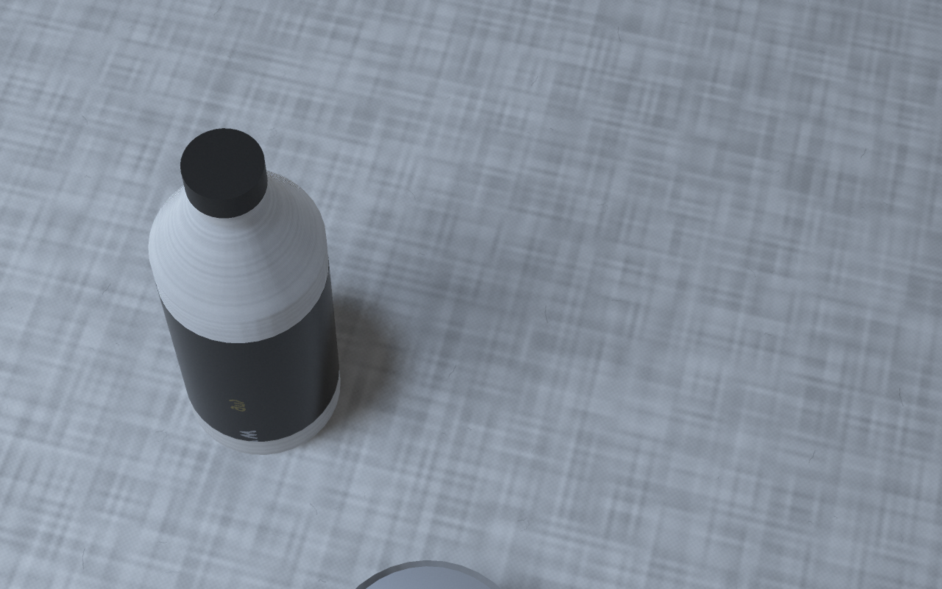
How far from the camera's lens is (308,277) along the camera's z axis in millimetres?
655

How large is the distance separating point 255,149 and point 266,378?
0.378 feet

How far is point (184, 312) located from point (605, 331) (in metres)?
0.222

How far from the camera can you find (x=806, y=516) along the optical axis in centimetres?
75.6

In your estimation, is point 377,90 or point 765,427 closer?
point 765,427

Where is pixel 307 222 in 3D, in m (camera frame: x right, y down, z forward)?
(-0.062, -0.027, 0.656)

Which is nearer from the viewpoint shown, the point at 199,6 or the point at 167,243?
the point at 167,243

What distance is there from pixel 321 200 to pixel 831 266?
244 mm

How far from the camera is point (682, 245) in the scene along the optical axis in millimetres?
818

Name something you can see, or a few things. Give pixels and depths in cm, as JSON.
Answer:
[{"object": "bottle", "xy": [247, 297], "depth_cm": 64.3}]

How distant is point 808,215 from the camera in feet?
2.715

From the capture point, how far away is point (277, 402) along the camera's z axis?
2.354ft

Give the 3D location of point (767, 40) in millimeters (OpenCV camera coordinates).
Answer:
(150, -129, 875)

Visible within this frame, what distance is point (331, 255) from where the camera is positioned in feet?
2.661

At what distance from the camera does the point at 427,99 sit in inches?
33.61

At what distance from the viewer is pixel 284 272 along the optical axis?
0.646 m

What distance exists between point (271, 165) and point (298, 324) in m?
0.181

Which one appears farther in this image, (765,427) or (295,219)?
(765,427)
